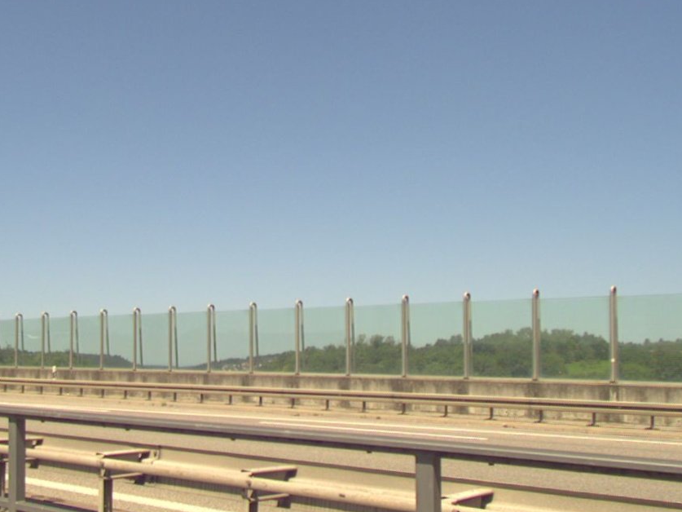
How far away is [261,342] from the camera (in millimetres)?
29144

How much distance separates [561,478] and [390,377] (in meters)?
14.5

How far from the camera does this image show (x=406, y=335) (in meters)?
25.9

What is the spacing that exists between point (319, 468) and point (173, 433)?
21.2 feet

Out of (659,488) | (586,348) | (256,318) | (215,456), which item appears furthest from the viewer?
(256,318)

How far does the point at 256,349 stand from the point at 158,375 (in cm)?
484

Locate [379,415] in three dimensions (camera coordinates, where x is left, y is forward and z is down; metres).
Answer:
(-1.13, 25.16, 4.74)

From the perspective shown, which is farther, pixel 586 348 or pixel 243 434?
pixel 586 348

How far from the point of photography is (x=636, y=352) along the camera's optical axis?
22.7 meters

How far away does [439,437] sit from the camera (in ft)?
60.8

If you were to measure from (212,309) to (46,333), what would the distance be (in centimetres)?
993

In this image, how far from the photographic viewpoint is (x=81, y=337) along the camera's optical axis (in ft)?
112

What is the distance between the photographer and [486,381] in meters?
24.5

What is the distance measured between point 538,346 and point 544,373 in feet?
2.71

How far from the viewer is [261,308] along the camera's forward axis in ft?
96.1

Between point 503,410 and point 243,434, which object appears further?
point 503,410

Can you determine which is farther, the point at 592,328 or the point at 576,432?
the point at 592,328

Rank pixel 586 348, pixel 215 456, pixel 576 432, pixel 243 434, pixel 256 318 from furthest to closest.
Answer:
1. pixel 256 318
2. pixel 586 348
3. pixel 576 432
4. pixel 243 434
5. pixel 215 456

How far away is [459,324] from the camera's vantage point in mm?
25088

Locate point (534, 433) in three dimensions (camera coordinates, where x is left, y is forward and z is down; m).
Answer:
(-4.79, 21.41, 4.37)

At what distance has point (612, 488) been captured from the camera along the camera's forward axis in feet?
34.9

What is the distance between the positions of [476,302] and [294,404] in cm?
697

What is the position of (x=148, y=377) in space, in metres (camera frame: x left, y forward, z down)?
(7.58, 31.24, 4.66)
